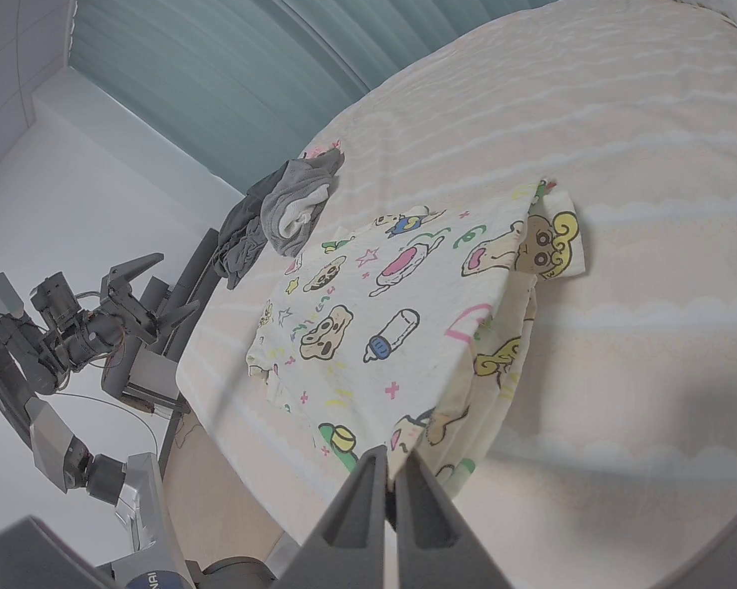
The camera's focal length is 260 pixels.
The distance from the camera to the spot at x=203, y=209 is seven feet.
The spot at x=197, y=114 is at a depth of five feet.
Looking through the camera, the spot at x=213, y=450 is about five feet away.
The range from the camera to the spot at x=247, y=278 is two feet.
